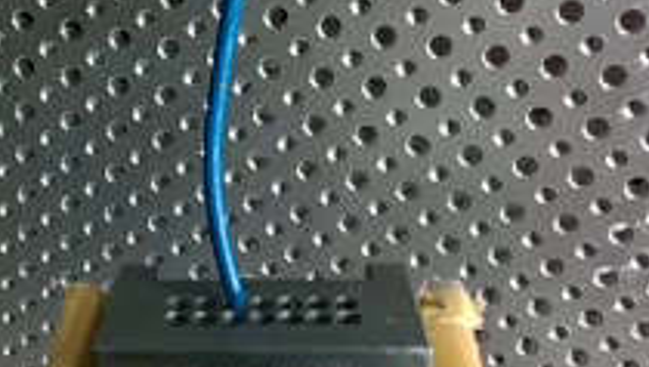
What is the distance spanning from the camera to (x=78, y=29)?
0.360 meters

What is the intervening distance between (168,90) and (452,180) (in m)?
0.117

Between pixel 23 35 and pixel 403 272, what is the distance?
0.275 metres

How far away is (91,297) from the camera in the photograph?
0.412 ft

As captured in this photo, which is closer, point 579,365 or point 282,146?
point 282,146

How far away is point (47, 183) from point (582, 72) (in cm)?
22.0

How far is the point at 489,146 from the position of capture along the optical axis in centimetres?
35.3

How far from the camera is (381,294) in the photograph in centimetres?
12.4

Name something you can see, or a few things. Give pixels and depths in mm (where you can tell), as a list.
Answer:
- connector (251, 322): 117 mm
- blue cable (220, 97)

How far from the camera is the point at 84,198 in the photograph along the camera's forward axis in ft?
1.286

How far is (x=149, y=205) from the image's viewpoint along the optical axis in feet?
1.274

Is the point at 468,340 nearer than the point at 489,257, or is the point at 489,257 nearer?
the point at 468,340

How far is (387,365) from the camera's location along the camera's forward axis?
113mm

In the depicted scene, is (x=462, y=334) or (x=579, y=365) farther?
(x=579, y=365)

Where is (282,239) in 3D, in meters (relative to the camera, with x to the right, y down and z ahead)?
(-0.017, 0.023, 0.386)

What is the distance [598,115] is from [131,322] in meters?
0.259

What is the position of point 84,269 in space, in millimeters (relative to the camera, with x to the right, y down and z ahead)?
(-107, 39, 410)

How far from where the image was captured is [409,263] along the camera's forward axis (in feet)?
1.255
